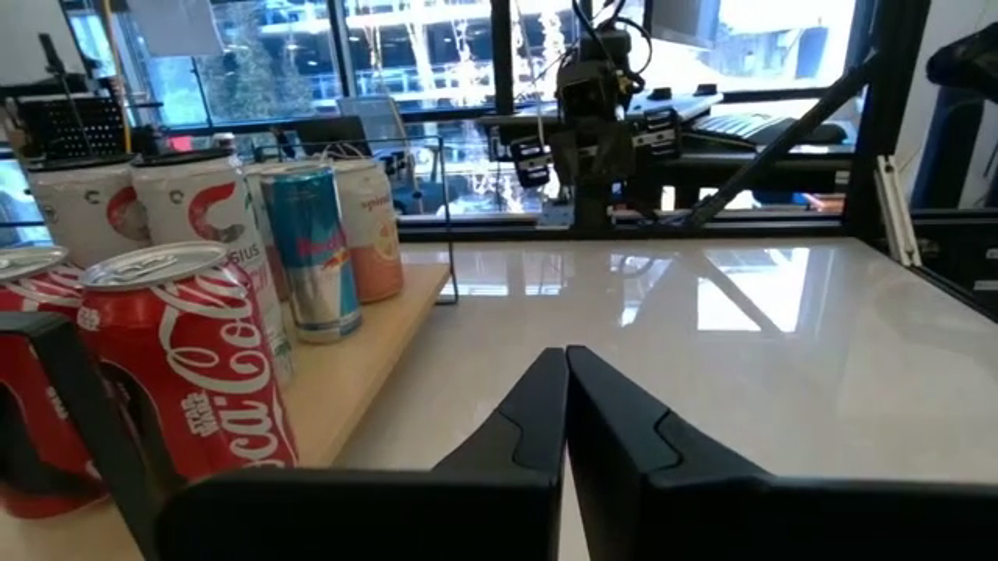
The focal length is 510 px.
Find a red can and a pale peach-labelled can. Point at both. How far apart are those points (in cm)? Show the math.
Red can: pixel (50, 482), depth ≈ 22.8 cm
Pale peach-labelled can: pixel (365, 204), depth ≈ 42.4 cm
Difference across the image ≈ 18.2 cm
Depth difference = 42.4 - 22.8 = 19.6 cm
Straight-line distance = sqrt(difference across the image^2 + depth difference^2) = sqrt(18.2^2 + 19.6^2) = 26.7 cm
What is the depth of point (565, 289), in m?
0.577
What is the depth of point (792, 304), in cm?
50.5
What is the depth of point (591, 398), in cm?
8.0
